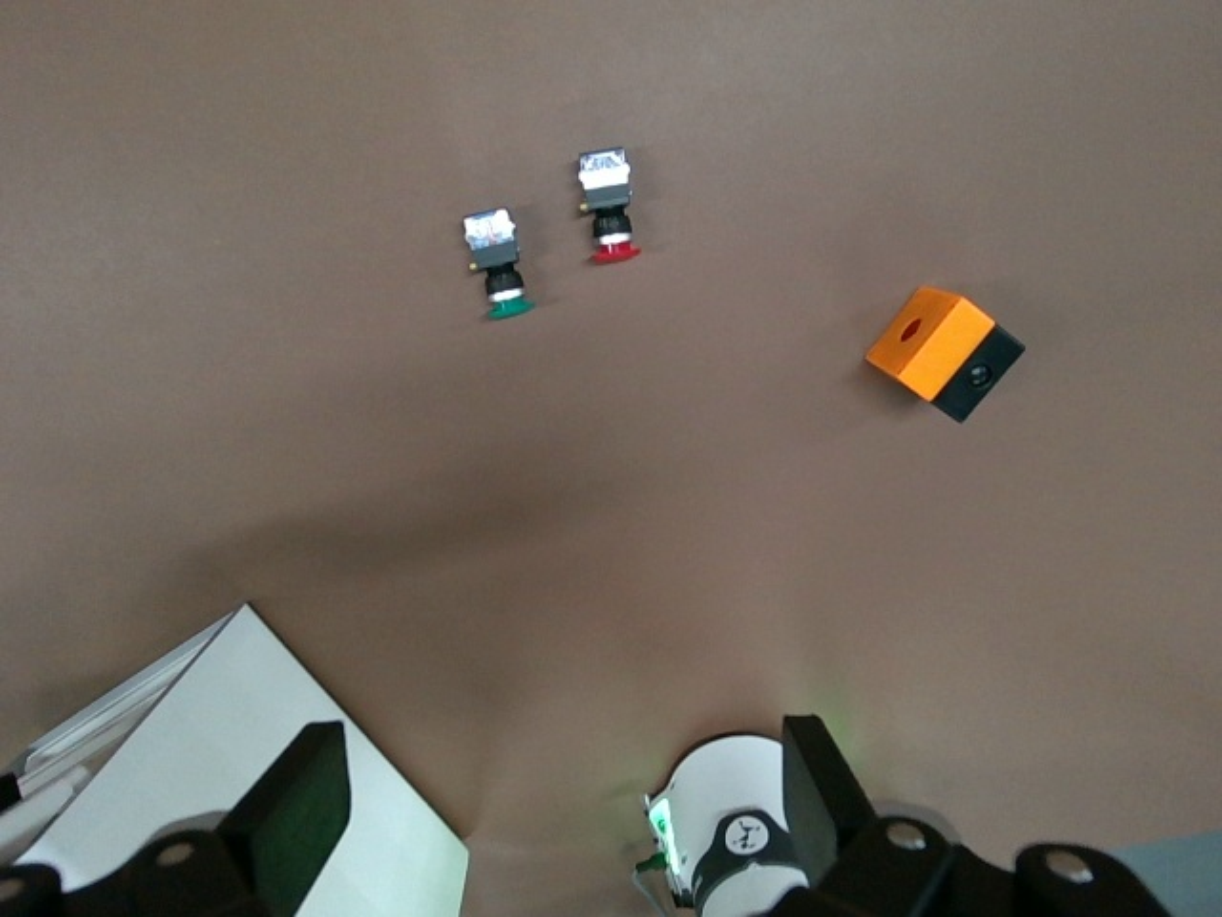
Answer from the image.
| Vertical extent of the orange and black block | 78 mm. |
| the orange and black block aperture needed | 91 mm. |
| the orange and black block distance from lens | 530 mm. |
